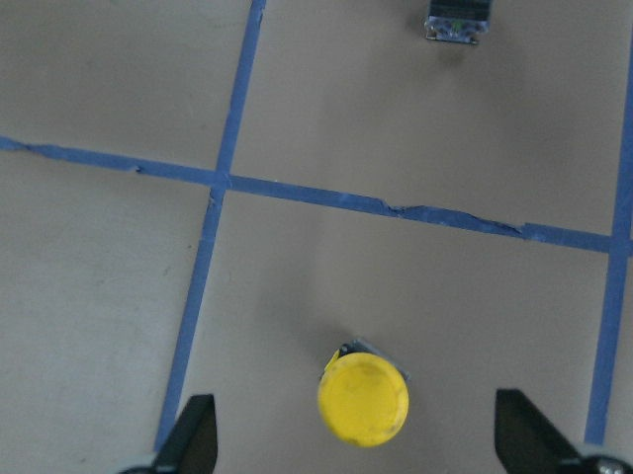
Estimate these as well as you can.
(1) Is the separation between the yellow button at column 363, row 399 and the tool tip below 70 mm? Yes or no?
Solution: Yes.
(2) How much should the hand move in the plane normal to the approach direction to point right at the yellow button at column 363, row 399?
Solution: 9 mm to the right, then 23 mm down.
